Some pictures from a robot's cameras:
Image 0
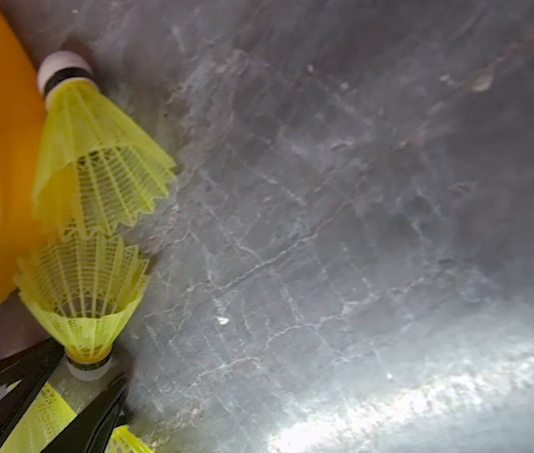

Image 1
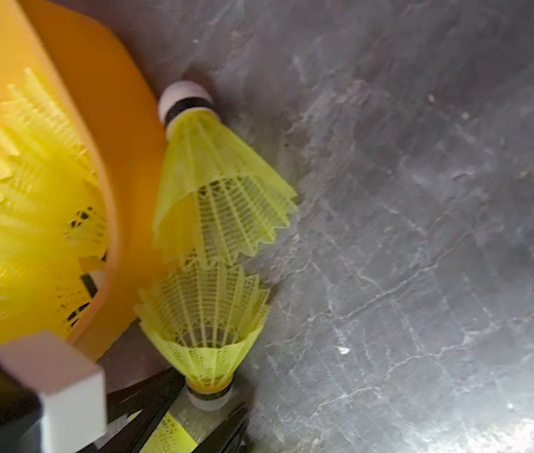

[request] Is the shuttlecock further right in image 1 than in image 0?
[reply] yes
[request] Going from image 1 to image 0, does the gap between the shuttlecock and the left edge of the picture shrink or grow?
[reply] shrink
